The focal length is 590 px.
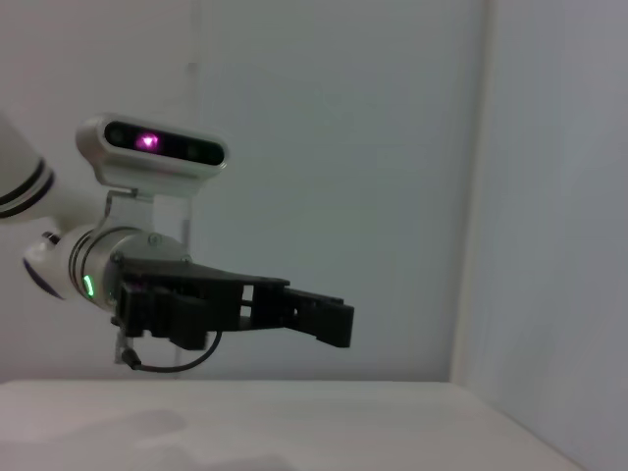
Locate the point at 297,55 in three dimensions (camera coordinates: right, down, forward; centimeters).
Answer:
(-2.7, -21.2, 69.4)

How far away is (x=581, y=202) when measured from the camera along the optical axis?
2.020ft

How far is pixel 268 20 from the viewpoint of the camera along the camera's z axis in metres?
0.68

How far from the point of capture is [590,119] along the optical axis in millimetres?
605

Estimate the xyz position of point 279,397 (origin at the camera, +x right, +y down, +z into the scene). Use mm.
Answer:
(-47, 182, 674)

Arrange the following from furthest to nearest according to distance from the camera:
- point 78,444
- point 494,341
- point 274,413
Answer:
1. point 494,341
2. point 274,413
3. point 78,444

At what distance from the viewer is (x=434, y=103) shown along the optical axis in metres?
0.75

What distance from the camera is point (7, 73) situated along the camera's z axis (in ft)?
2.04

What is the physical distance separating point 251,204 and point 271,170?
47mm

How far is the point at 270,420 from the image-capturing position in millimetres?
614

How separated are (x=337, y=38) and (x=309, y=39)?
0.03 metres

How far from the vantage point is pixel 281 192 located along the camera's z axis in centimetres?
71.9

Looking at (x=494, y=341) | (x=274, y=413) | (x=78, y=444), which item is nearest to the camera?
(x=78, y=444)

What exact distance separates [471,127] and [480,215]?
4.57 inches

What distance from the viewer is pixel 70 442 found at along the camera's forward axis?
1.729 ft

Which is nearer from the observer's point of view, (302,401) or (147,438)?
(147,438)

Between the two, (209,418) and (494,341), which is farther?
(494,341)

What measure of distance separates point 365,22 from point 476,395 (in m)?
0.49

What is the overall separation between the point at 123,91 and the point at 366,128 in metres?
0.28

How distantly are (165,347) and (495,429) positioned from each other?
0.39m

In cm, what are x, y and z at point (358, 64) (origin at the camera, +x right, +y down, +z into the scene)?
(4.5, -20.8, 71.5)

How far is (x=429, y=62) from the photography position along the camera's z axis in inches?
29.09
